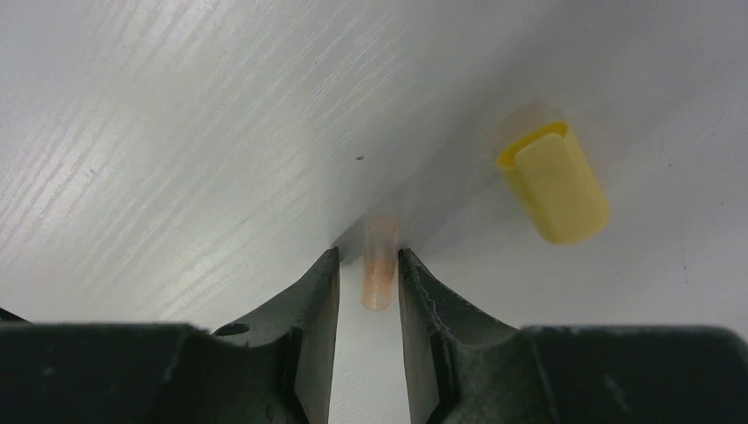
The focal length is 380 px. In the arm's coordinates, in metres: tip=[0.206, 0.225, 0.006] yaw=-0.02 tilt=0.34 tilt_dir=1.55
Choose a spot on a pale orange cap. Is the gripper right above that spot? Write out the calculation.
Pale orange cap: pixel (379, 262)
Spot straight below the gripper: (368, 254)
Offset right in the image ≈ 0.004 m
Offset up in the image ≈ -0.004 m
Image right, in the arm's axes = (cos(yaw), sin(yaw)) = (cos(-0.02), sin(-0.02)) = (1.000, -0.020)
Image up, in the arm's axes = (-sin(yaw), cos(yaw)) = (0.020, 1.000)
Move = offset right * image right + offset up * image up = 0.004 * (1.000, -0.020) + (-0.004) * (0.020, 1.000) = (0.004, -0.004) m
New position = tip + move = (0.206, 0.225) + (0.004, -0.004) = (0.210, 0.221) m
Length of the move = sqrt(0.004^2 + (-0.004)^2) = 0.006 m
Lined up (within 0.02 m)? 0.006 < 0.02, so yes
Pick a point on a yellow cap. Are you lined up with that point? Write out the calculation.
Yellow cap: pixel (554, 181)
Spot straight below the gripper: (368, 254)
Offset right in the image ≈ 0.056 m
Offset up in the image ≈ 0.040 m
Image right, in the arm's axes = (cos(yaw), sin(yaw)) = (cos(-0.02), sin(-0.02)) = (1.000, -0.020)
Image up, in the arm's axes = (-sin(yaw), cos(yaw)) = (0.020, 1.000)
Move = offset right * image right + offset up * image up = 0.056 * (1.000, -0.020) + 0.040 * (0.020, 1.000) = (0.057, 0.039) m
New position = tip + move = (0.206, 0.225) + (0.057, 0.039) = (0.263, 0.264) m
Length of the move = sqrt(0.057^2 + 0.039^2) = 0.069 m
Lined up (within 0.02 m)? 0.069 >= 0.02, so no
